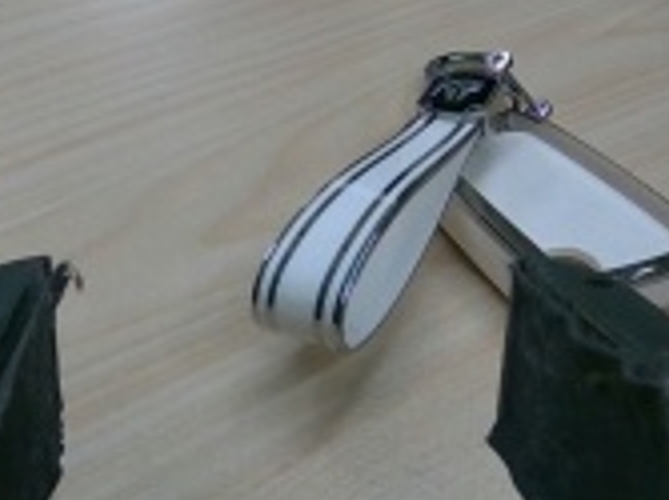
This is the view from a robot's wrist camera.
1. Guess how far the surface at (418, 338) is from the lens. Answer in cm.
approx. 17.7 centimeters
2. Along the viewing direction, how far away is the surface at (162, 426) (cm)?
approx. 15.3 centimeters
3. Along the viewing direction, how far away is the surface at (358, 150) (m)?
approx. 0.225 meters
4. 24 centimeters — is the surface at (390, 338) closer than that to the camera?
yes
